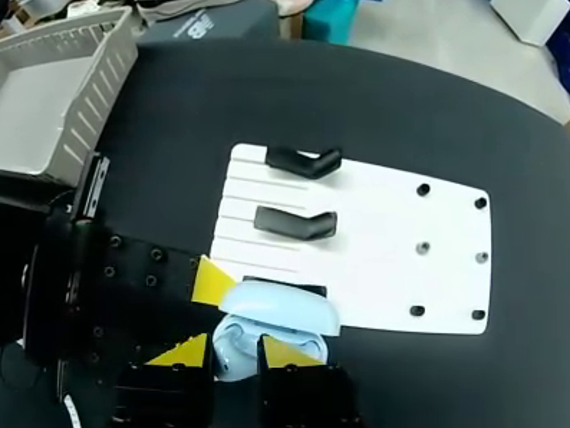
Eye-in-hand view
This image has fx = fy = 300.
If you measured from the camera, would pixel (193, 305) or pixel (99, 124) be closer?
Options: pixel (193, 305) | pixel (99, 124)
pixel (193, 305)
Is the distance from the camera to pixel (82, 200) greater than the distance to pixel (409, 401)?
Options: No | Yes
No
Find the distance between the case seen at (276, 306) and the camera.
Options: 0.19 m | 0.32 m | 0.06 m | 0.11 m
0.11 m
